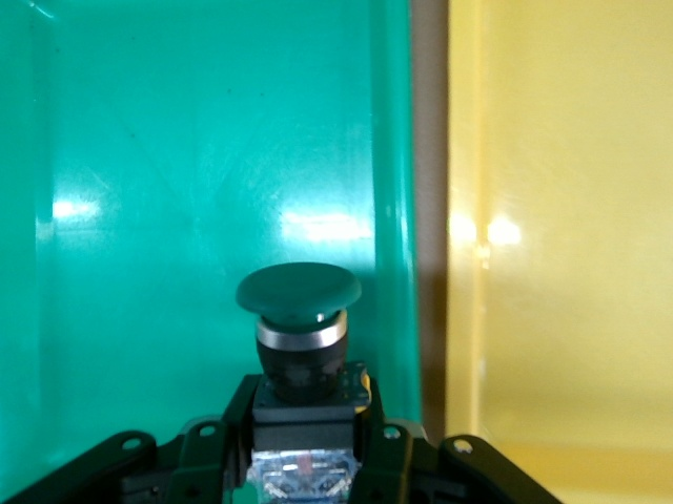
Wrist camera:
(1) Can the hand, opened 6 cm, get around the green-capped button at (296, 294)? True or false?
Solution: true
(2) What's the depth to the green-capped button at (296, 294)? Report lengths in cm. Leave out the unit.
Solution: 12.2
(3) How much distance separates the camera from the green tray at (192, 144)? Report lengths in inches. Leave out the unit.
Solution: 9.6
